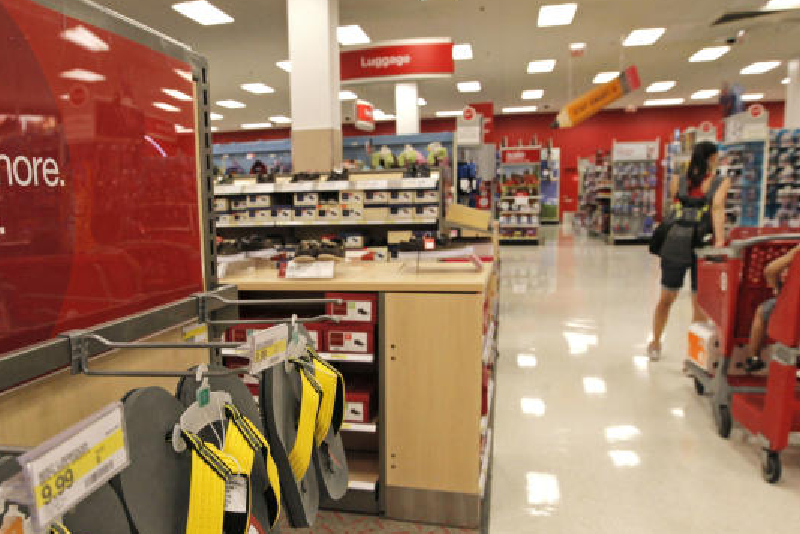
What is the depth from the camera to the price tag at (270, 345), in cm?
118.4
